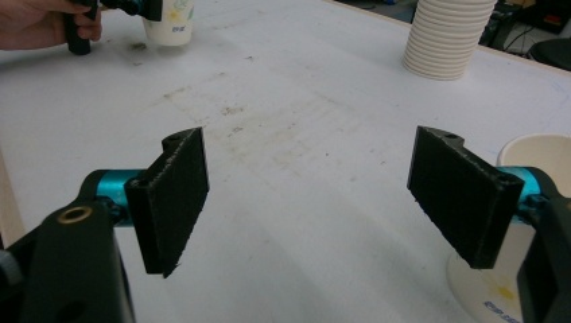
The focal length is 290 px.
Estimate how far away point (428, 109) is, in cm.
28.6
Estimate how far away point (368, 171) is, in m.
0.225
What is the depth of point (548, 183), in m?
0.078
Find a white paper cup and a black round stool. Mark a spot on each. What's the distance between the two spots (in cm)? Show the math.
White paper cup: at (169, 31), depth ~ 34.0 cm
Black round stool: at (550, 51), depth ~ 88.2 cm
Gap in the image plane ~ 95.5 cm
Depth gap = 88.2 - 34.0 = 54.2 cm
Straight-line distance = sqrt(gap in the image plane**2 + depth gap**2) = sqrt(95.5**2 + 54.2**2) = 109.8 cm
